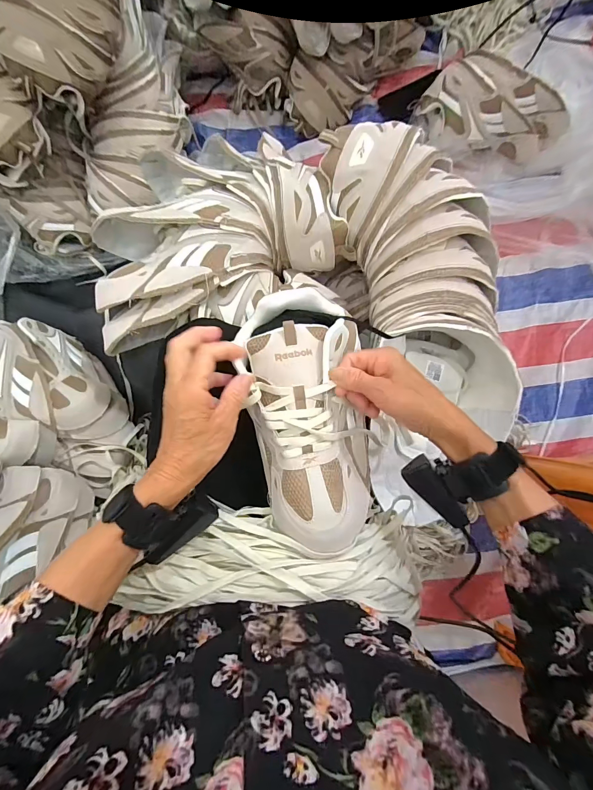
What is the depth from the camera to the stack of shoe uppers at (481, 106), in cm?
68.3
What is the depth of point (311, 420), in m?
0.34
